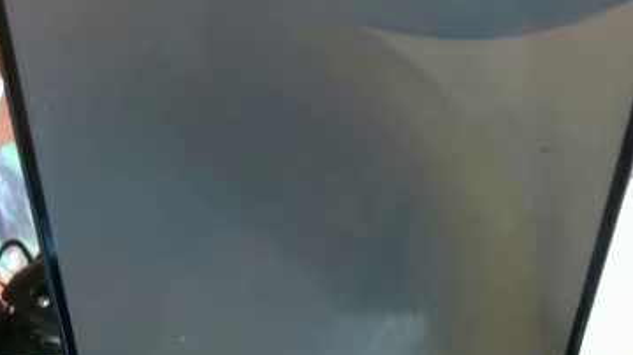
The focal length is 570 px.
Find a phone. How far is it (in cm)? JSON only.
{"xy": [333, 224], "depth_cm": 7.6}
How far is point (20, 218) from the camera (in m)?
1.157
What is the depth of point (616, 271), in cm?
103.2
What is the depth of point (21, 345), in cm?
47.3
